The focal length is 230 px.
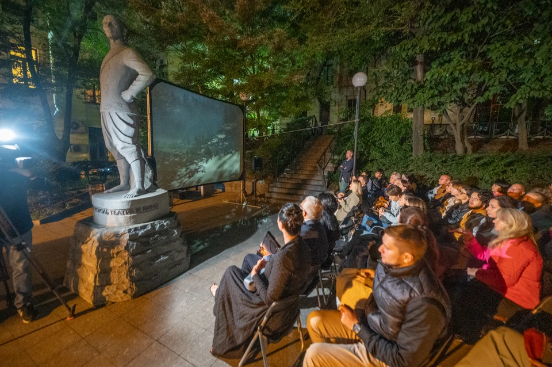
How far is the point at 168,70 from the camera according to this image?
53.5ft

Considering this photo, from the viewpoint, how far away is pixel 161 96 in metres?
4.54

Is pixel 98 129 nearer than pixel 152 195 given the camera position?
No

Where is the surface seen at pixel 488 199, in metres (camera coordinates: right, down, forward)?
(3.19, 0.25, 3.50)

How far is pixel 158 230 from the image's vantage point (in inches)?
134

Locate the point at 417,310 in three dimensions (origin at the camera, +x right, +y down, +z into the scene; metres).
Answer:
(0.77, 0.69, 1.28)

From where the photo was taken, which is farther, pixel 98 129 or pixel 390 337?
pixel 98 129

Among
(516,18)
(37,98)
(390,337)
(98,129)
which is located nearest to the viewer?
(390,337)

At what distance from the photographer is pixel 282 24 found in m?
10.3

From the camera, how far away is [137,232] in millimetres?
3141

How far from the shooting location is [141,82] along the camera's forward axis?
310 cm

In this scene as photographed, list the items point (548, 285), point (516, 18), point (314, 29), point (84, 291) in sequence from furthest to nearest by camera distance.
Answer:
point (314, 29)
point (516, 18)
point (84, 291)
point (548, 285)

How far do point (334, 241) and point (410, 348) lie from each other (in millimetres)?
1833

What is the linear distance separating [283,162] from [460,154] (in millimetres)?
6475

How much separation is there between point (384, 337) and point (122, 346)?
2.42 meters

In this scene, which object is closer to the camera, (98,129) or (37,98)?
(37,98)

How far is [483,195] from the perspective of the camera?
3.51m

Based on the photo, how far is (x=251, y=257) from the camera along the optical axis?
278 cm

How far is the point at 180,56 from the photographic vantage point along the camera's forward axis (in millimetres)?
9125

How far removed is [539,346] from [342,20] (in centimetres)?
975

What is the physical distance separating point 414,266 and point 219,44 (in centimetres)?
924

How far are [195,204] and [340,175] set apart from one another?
5104 mm

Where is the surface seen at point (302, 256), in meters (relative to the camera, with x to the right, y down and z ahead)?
(0.21, 0.60, 1.91)
